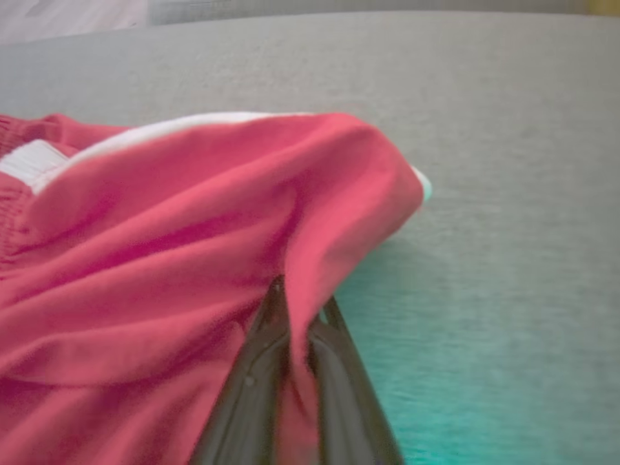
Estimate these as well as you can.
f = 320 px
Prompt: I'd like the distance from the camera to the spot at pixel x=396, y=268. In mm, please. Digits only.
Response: 117

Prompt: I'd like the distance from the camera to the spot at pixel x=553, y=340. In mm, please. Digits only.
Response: 102

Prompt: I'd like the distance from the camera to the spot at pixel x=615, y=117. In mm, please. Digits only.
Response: 159

